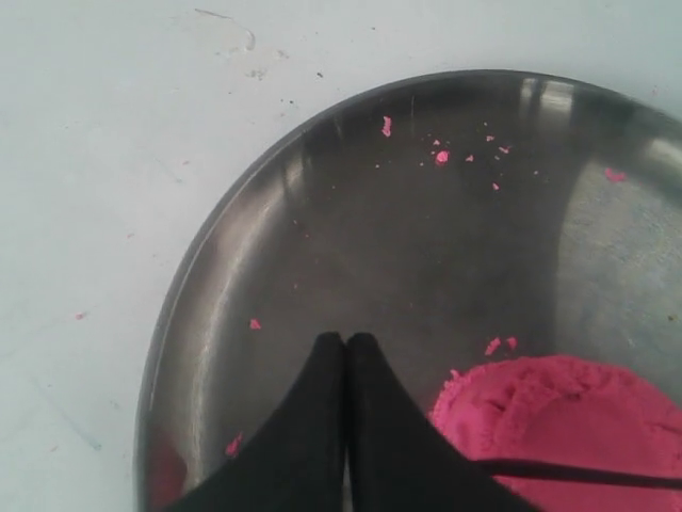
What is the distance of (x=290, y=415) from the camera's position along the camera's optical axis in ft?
0.269

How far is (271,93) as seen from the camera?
22.5 cm

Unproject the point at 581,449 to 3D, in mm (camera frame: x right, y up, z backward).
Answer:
(60, -54, -132)

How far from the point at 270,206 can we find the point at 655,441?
13.4 centimetres

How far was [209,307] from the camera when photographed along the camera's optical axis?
0.559ft

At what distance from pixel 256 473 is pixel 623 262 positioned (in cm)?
18.4

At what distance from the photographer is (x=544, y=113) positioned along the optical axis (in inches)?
8.95

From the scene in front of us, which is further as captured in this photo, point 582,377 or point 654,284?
point 654,284

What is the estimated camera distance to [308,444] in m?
0.074

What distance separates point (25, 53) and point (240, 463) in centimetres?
21.8

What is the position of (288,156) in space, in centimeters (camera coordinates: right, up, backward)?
(-1.9, 2.8, -19.6)

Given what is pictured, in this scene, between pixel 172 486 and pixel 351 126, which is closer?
pixel 172 486

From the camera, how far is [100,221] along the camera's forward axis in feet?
0.617

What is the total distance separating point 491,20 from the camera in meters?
0.265

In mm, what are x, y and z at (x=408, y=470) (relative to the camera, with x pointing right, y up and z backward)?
(9, -30, -67)

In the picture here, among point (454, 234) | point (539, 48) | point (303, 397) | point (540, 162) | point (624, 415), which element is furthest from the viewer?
point (539, 48)

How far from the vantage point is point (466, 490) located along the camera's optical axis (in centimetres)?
6.3

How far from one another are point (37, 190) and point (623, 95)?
0.239 meters

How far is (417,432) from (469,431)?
0.230 ft

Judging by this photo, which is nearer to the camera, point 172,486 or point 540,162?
point 172,486

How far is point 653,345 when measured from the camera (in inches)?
7.49

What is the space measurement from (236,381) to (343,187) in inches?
3.21

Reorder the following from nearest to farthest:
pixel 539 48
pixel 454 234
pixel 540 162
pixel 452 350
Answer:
1. pixel 452 350
2. pixel 454 234
3. pixel 540 162
4. pixel 539 48
